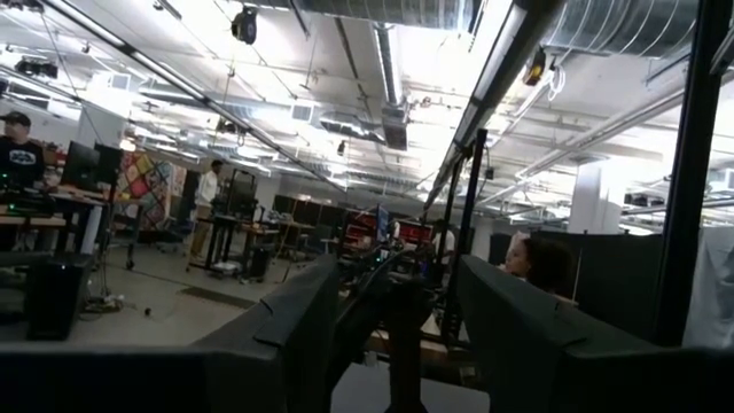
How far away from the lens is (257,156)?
6.040 metres

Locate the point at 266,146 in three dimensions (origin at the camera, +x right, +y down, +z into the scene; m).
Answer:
(-1.668, -1.026, 6.020)

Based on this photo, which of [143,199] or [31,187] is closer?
[31,187]

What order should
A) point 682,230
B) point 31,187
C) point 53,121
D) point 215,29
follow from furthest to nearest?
1. point 53,121
2. point 215,29
3. point 31,187
4. point 682,230

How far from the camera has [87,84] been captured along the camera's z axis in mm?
5296

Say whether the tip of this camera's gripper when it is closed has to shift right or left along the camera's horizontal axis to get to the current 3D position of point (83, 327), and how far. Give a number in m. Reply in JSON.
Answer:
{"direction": "left", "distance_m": 2.460}

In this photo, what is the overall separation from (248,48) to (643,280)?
459.0 cm

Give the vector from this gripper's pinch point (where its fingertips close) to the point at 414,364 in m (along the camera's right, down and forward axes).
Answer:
(0.057, 0.212, 0.443)

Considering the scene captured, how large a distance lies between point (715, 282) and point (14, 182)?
5.580 m

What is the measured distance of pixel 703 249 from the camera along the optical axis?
2426mm

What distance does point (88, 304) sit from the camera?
3566mm

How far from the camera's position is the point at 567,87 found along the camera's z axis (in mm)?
3765

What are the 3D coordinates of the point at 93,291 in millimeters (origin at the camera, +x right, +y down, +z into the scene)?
(-2815, 840, 3746)

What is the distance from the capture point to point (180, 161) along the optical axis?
19.005ft

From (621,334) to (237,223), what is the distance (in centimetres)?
607.4

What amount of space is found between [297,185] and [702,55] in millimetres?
5809

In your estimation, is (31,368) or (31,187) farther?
(31,187)

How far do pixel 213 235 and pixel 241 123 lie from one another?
1812 millimetres

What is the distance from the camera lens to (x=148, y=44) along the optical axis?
4.585 meters

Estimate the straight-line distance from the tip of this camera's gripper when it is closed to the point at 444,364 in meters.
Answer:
1.795

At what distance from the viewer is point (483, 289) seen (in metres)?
0.086

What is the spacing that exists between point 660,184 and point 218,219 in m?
6.020

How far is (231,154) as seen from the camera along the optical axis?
601.5 centimetres

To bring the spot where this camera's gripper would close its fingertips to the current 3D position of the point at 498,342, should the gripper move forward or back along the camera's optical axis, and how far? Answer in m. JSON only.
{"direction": "back", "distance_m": 0.029}

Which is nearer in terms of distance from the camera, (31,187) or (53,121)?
(31,187)

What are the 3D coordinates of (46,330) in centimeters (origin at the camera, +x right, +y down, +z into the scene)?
(-250.0, 94.0, 284.2)

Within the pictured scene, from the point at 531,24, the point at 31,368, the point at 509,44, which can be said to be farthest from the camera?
the point at 509,44
